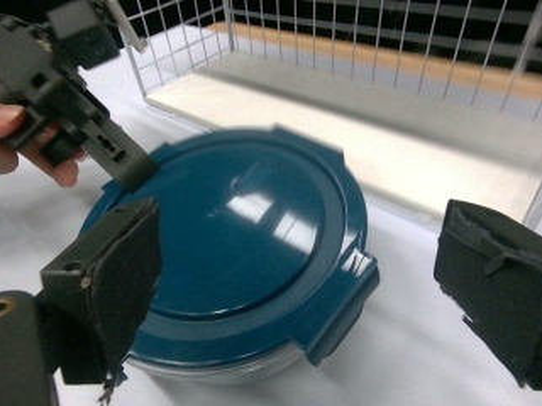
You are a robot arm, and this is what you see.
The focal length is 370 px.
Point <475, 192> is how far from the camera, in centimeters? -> About 27.0 centimeters.
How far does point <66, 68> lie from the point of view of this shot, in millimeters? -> That's 235 millimeters.
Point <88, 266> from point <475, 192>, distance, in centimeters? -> About 27.5 centimeters apart.
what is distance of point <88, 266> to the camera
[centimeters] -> 6.4 centimeters or so.
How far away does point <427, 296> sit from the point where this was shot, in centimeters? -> Around 22.6 centimeters.
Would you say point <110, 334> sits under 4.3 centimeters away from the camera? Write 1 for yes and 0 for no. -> 0
